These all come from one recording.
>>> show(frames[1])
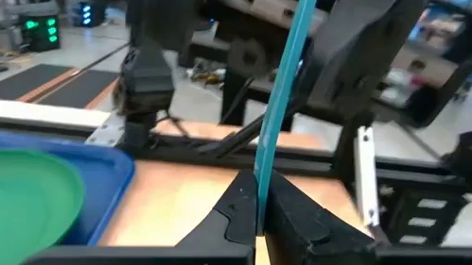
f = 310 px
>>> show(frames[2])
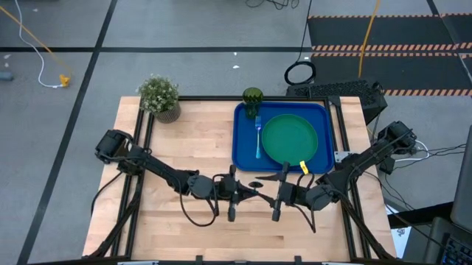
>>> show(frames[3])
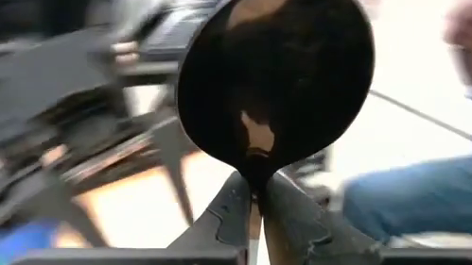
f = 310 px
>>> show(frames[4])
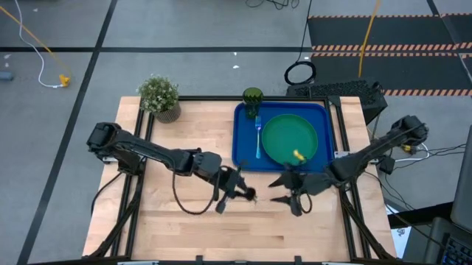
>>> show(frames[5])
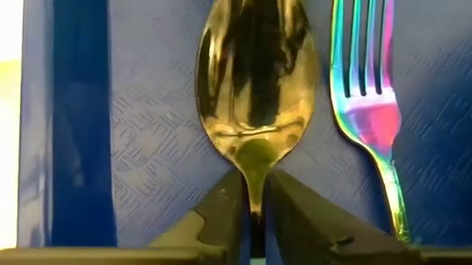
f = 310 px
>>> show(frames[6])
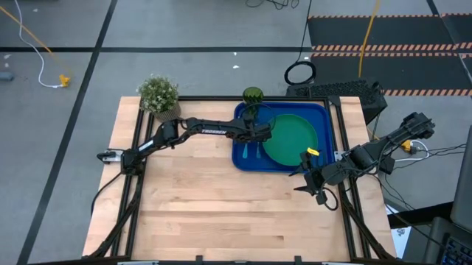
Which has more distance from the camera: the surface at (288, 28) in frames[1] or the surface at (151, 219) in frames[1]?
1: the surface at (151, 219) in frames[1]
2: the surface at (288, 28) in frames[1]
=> 1
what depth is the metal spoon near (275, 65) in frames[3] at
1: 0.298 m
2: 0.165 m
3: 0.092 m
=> 3
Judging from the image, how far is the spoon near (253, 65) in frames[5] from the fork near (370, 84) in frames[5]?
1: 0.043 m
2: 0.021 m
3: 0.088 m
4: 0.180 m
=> 1
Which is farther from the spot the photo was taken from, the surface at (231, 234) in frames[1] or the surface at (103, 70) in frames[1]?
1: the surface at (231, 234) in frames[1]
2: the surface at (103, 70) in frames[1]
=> 2
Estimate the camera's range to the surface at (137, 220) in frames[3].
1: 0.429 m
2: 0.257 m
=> 1
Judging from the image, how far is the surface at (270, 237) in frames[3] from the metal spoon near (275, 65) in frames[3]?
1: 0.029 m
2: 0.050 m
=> 2
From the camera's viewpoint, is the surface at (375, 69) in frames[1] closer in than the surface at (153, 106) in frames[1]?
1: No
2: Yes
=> 2
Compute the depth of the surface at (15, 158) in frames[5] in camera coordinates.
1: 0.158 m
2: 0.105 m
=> 2
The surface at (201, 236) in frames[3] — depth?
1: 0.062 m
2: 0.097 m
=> 1
